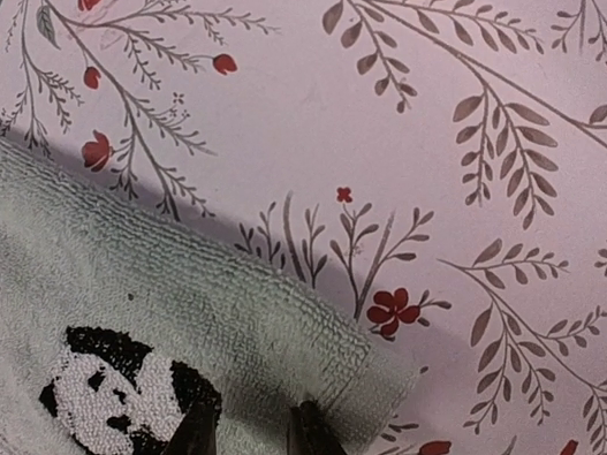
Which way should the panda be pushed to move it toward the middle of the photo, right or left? right
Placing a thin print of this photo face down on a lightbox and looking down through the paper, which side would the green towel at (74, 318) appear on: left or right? right
